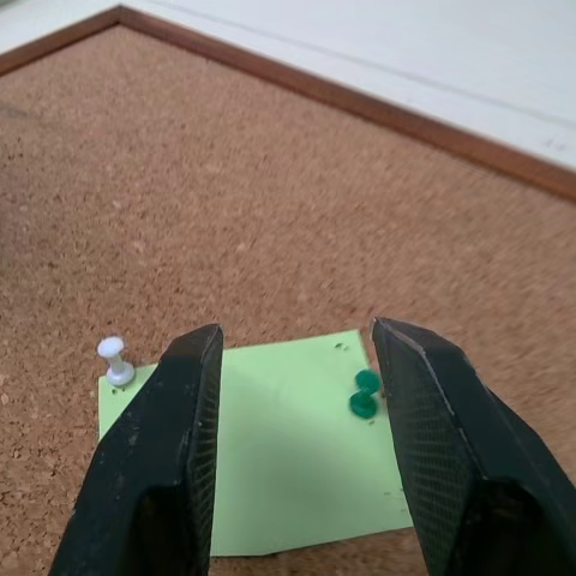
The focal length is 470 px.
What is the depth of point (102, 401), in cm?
13.0
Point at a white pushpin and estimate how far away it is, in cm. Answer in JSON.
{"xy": [117, 359], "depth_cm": 12.8}
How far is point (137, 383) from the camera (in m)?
0.134
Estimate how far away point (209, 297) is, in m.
0.153
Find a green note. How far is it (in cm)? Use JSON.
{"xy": [283, 462], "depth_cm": 11.9}
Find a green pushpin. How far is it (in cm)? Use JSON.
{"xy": [364, 393], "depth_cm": 12.6}
